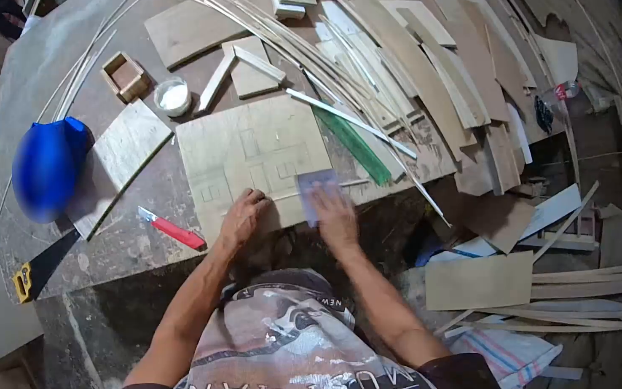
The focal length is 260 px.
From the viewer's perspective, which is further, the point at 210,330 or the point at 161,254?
the point at 161,254

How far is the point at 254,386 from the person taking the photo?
0.183 metres

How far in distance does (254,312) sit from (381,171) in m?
0.468

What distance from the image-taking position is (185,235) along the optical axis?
52.5 cm

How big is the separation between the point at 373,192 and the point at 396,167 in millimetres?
96

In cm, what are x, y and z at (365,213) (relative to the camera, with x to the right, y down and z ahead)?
(31.9, 10.8, 150.7)

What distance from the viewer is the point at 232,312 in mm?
356

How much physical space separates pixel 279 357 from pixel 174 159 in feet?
1.625

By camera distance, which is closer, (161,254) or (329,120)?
(161,254)

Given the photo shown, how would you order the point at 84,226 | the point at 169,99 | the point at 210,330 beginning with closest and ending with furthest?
the point at 210,330, the point at 84,226, the point at 169,99

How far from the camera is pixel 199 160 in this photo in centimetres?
55.1

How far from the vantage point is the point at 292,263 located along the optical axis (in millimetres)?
1251

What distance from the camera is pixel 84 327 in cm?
108.3

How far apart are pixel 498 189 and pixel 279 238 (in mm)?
1089

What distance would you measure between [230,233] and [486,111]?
2.842 feet

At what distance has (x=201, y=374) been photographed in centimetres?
18.8

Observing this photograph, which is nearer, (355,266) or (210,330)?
(210,330)

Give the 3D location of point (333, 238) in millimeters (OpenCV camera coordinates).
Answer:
(49, 93, 543)

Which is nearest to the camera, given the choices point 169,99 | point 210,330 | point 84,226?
point 210,330

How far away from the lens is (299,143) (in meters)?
0.612

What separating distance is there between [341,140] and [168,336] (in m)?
0.560

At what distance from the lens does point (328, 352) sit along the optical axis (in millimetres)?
232

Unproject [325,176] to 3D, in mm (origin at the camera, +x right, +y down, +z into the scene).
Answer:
(34, -42, 621)
